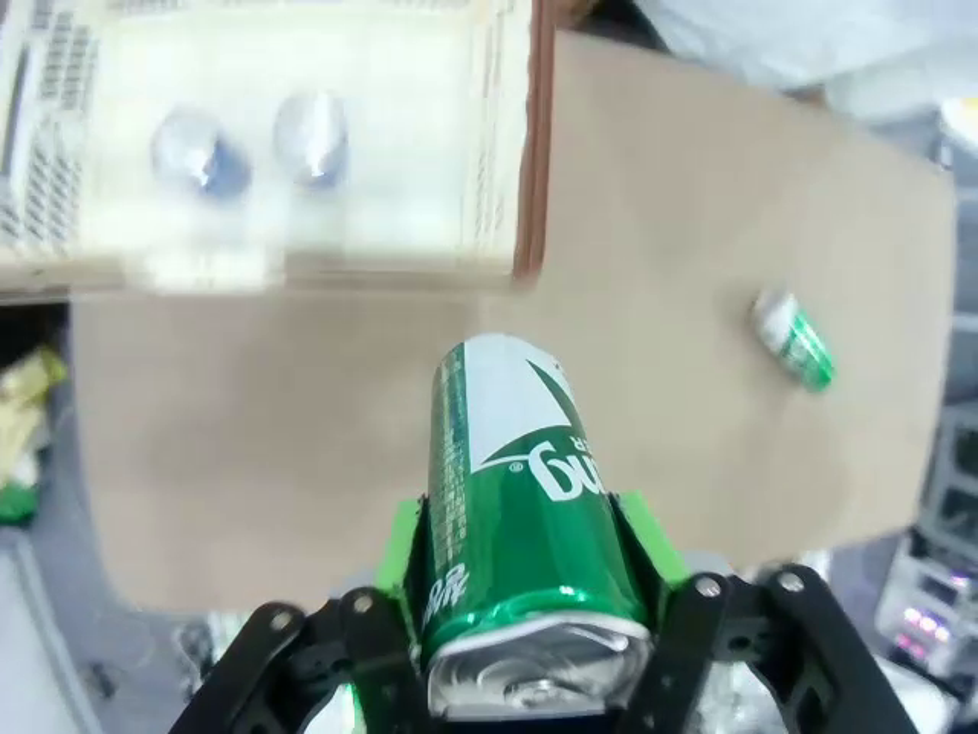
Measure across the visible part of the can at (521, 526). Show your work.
Real span: about 4.4 cm
Edges: (430, 526), (615, 526)
Span in pixels = 615 - 430 = 185 px
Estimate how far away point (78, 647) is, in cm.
131.4
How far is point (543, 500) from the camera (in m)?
0.122
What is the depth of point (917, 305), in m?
0.664
